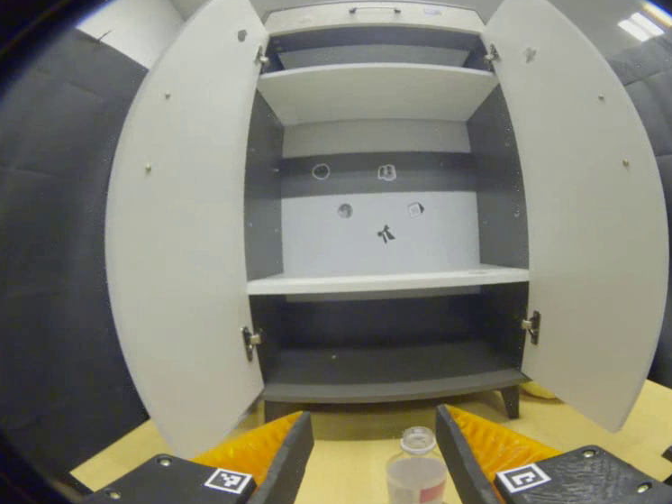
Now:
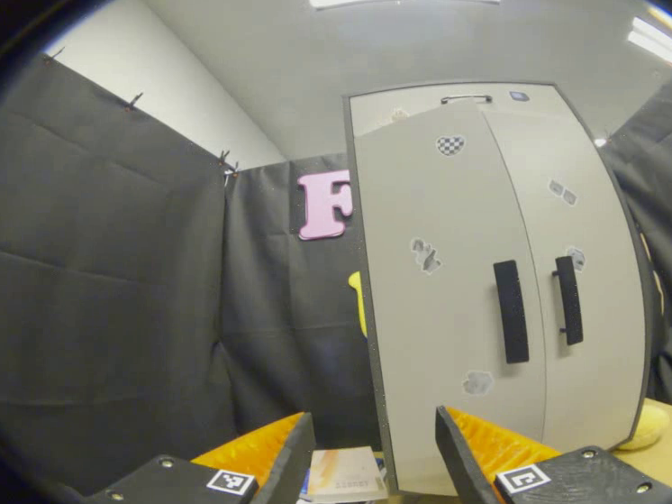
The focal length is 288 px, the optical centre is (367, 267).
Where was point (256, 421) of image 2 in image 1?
hidden
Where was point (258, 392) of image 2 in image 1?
hidden
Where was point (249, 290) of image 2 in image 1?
hidden
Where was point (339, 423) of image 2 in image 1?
hidden
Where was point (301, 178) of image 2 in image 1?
hidden
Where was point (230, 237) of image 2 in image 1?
hidden
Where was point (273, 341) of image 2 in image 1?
hidden
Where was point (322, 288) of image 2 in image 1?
hidden
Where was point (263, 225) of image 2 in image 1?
hidden
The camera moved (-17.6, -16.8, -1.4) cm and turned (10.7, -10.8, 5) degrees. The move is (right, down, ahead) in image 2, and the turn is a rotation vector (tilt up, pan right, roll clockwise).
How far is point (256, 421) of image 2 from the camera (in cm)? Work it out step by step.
Same point in image 1: hidden, so can't triangulate
Estimated depth ~ 88.8 cm
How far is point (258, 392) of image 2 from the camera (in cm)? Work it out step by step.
Same point in image 1: hidden, so can't triangulate
Estimated depth ~ 92.3 cm
